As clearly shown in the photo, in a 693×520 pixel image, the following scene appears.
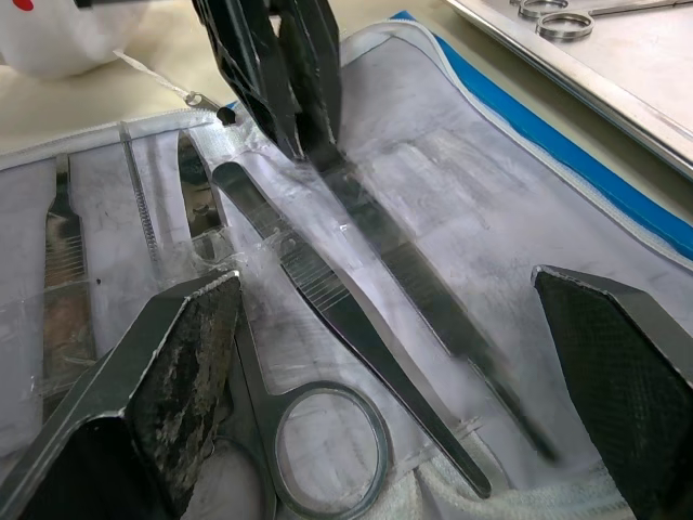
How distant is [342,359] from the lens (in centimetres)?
10.1

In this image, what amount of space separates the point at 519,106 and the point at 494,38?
5.3 cm

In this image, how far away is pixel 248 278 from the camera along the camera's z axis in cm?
11.7

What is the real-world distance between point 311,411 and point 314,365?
0.42 inches

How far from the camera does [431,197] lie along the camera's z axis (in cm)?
12.7

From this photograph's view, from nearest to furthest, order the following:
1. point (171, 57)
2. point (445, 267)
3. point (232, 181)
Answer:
point (445, 267) → point (232, 181) → point (171, 57)

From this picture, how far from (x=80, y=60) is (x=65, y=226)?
0.100 metres

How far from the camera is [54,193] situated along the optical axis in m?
0.141

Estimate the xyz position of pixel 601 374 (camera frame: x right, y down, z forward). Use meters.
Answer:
(0.044, 0.021, 0.074)

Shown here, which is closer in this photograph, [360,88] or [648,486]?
[648,486]

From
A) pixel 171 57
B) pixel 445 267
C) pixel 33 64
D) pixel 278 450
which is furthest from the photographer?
pixel 171 57

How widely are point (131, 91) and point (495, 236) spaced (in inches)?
6.81

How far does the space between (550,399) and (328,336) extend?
51mm

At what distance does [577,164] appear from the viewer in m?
0.129

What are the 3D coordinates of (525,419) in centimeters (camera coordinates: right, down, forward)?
(3.7, 3.4, 8.8)

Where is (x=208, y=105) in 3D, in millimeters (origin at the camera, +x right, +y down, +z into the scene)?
(-56, -60, 171)

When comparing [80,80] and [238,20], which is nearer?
[238,20]

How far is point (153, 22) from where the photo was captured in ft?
0.738

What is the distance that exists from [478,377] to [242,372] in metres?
0.054

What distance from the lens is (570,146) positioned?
135 mm

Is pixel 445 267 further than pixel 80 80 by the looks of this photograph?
No

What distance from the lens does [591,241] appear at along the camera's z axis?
0.111m

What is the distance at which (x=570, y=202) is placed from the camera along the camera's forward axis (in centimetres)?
11.9
